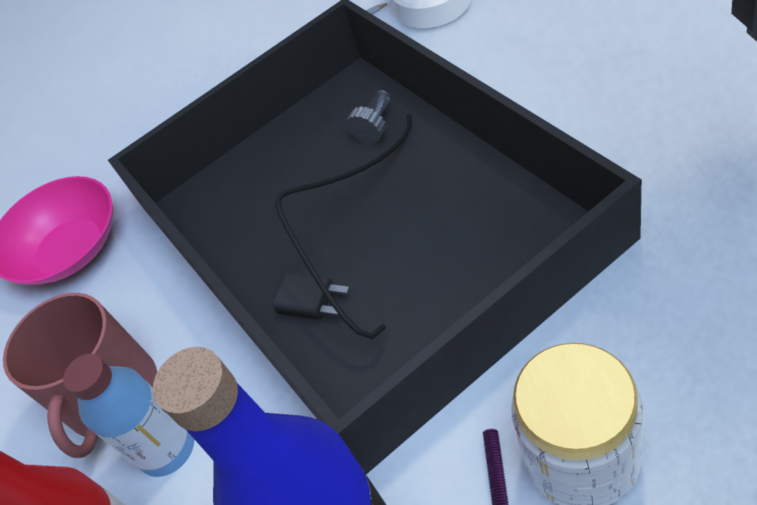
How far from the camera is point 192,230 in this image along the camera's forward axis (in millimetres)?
801

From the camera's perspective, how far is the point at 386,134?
81.5 cm

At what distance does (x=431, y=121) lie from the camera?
0.810 meters

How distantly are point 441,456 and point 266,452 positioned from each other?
26.3cm

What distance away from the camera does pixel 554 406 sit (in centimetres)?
49.5

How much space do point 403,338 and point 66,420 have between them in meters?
0.287

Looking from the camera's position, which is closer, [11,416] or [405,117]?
[11,416]

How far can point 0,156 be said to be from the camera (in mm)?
959

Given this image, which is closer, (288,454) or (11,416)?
(288,454)

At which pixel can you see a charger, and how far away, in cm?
(305, 297), 69.2 cm

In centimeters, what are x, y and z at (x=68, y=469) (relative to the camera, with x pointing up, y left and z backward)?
(-13.5, 19.3, -49.8)

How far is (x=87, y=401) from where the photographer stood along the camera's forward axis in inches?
22.29

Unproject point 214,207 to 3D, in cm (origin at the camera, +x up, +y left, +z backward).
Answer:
(4.6, 16.6, -81.3)

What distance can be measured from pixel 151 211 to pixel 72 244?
0.155m

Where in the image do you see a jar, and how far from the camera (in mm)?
(578,424), 485 mm

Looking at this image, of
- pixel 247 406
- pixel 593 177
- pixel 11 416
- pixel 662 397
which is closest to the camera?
pixel 247 406

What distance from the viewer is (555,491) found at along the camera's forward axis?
0.533m

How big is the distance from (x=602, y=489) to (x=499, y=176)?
0.321m

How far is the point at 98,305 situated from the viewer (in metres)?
0.650
